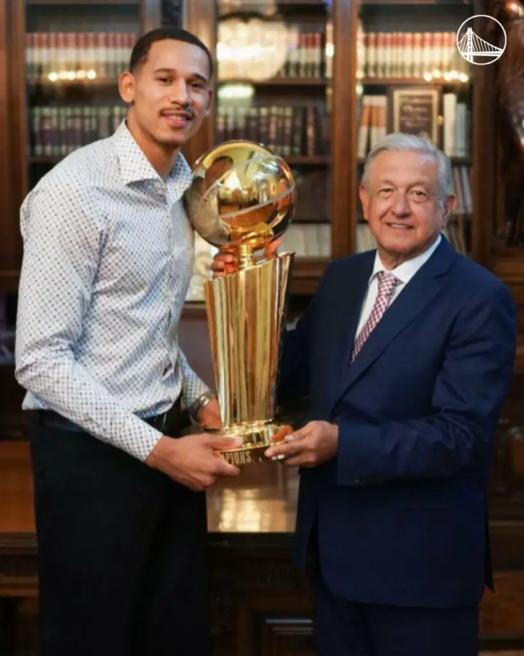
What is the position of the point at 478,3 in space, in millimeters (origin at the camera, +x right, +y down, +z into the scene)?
(879, -1315, 3668)

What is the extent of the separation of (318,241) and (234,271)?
7.58 ft

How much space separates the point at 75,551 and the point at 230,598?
499mm

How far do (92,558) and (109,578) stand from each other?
47mm

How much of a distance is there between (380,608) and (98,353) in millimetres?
606

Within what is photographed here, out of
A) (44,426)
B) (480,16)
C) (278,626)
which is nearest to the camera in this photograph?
(44,426)

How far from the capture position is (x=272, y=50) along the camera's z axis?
3.81 metres

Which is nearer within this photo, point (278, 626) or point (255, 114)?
point (278, 626)

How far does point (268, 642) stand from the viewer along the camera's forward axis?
1874 millimetres

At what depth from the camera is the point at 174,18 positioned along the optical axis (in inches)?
143

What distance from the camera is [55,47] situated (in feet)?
12.3

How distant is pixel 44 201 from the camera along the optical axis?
4.49ft

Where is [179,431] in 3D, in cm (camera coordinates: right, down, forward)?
(-14, 18, 159)

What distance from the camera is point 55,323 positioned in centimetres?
136

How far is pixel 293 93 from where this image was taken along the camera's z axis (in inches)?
150

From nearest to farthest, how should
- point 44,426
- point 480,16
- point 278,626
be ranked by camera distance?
point 44,426 → point 278,626 → point 480,16

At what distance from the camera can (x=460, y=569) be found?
1.43m

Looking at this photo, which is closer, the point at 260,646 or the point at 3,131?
the point at 260,646

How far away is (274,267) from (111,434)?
387 mm

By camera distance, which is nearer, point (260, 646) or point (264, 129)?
point (260, 646)

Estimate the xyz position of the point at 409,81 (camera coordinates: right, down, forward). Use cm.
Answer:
(61, -103, 377)

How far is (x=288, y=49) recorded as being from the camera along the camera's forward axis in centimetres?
380

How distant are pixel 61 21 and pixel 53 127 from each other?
441 millimetres
